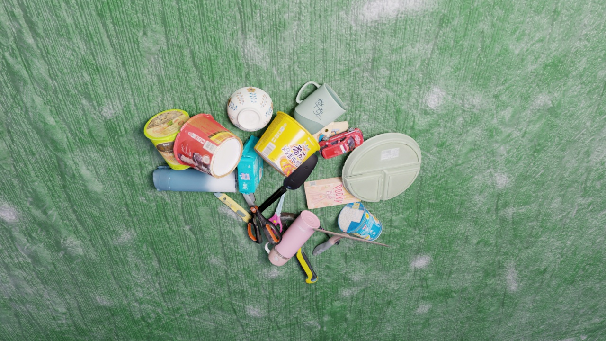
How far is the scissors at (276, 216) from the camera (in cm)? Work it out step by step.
Edges: (283, 193), (280, 233)
Physical size across the line of sight ≈ 11.4 cm
Apparent size = √((283 − 280)² + (233 − 193)²) = 40 px
Focal length ≈ 430 px
Depth = focal length × physical size / apparent size = 430 × 11.4 / 40 = 122.5 cm
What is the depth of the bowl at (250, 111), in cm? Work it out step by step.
Edges: (227, 108), (273, 108)
Physical size across the line of sight ≈ 11.3 cm
Apparent size = 273 − 227 = 46 px
Depth = focal length × physical size / apparent size = 430 × 11.3 / 46 = 105.6 cm
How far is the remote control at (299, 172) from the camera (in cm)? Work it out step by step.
Edges: (283, 186), (317, 156)
Physical size across the line of sight ≈ 12.5 cm
Apparent size = √((317 − 283)² + (186 − 156)²) = 45 px
Depth = focal length × physical size / apparent size = 430 × 12.5 / 45 = 119.4 cm
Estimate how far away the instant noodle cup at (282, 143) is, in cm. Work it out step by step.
Edges: (276, 112), (319, 148)
Physical size across the line of sight ≈ 13.6 cm
Apparent size = √((319 − 276)² + (148 − 112)²) = 56 px
Depth = focal length × physical size / apparent size = 430 × 13.6 / 56 = 104.4 cm
